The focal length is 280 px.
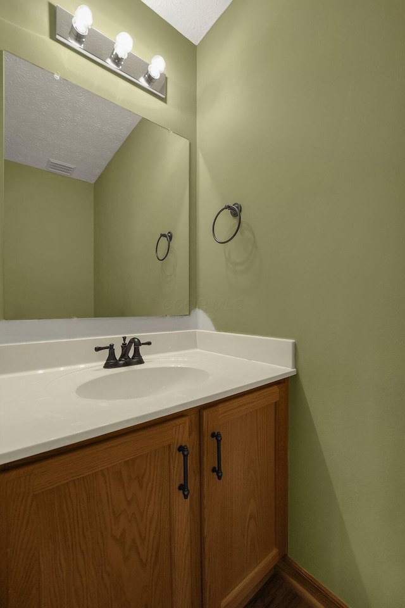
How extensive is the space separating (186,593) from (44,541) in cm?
46

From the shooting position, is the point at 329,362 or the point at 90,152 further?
the point at 90,152

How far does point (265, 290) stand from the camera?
1.17 meters

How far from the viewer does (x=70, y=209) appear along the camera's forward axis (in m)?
1.13

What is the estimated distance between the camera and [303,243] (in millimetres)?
1044

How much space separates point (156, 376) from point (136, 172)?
37.3 inches

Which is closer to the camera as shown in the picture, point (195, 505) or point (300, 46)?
point (195, 505)

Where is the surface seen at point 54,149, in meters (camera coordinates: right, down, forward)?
(-0.58, -0.60, 1.09)

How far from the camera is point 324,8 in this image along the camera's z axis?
0.97m

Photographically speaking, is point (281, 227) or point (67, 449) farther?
point (281, 227)

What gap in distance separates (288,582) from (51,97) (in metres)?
2.04

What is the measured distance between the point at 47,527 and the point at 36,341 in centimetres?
67

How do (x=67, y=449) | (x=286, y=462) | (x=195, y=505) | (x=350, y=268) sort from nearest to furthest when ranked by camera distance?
(x=67, y=449), (x=195, y=505), (x=350, y=268), (x=286, y=462)

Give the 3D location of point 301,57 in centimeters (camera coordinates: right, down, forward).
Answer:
(37, -92, 104)

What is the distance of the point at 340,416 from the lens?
948 millimetres

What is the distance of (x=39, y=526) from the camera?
531mm

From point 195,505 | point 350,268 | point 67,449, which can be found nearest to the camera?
point 67,449

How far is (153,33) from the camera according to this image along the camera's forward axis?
1.35 metres

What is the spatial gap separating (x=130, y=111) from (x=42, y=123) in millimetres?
400

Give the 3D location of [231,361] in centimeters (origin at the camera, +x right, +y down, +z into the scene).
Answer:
(13, 25, 120)

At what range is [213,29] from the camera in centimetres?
143

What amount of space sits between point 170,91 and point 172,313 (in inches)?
44.7

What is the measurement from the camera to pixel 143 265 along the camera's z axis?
1.35 m
